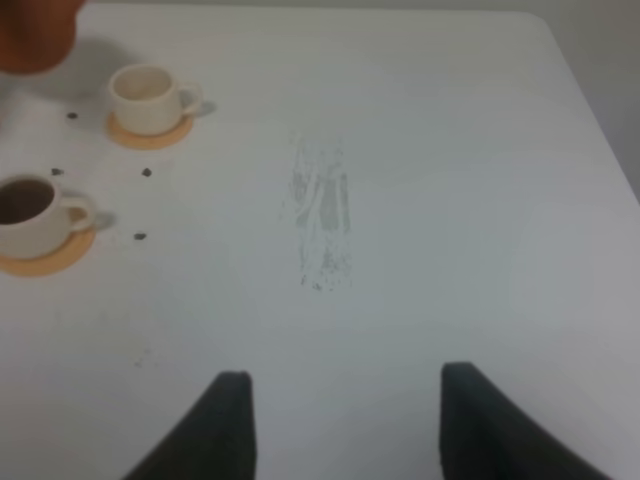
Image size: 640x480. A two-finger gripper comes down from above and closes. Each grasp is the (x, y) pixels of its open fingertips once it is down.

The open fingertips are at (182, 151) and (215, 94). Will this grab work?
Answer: No

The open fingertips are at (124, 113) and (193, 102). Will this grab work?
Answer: No

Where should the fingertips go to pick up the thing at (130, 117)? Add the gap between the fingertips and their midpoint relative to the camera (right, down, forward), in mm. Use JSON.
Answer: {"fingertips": [[106, 117], [209, 97]], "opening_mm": 90, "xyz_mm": [-142, -117, 536]}

